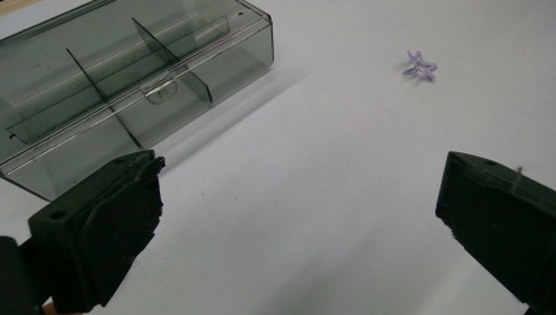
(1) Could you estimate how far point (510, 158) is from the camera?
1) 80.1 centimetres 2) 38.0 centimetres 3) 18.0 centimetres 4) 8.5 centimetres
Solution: 3)
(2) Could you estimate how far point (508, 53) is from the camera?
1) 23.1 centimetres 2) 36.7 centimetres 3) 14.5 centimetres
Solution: 1)
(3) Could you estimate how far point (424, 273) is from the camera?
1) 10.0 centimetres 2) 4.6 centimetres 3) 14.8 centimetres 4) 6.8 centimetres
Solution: 3)
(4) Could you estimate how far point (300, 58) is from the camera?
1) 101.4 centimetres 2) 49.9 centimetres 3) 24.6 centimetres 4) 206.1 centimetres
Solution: 3)
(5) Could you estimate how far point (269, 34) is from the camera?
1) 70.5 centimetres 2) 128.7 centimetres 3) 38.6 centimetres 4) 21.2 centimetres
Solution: 4)
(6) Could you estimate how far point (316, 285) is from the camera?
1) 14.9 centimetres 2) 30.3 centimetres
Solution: 1)
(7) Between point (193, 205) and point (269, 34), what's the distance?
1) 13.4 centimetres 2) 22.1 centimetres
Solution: 1)
